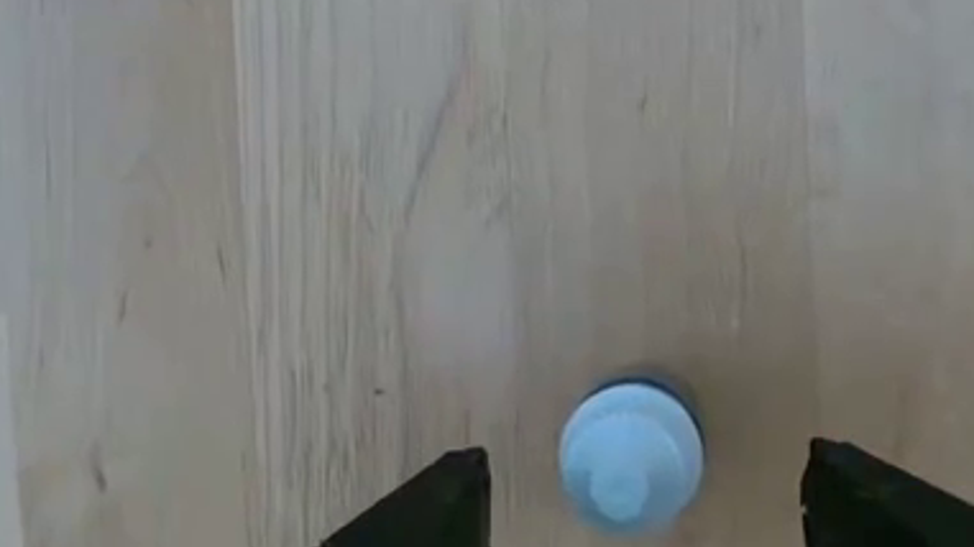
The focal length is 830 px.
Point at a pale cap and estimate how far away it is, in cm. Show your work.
Location: (630, 461)
Endpoints: (631, 377), (631, 532)
Apparent span = 532 - 377 = 155 px
True span ~ 1.8 cm
Distance from the camera = focal length * true span / apparent span = 830 * 1.8 / 155 = 9.6 cm
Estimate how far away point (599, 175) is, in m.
0.127
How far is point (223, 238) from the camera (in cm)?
13.7
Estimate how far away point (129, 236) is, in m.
0.140
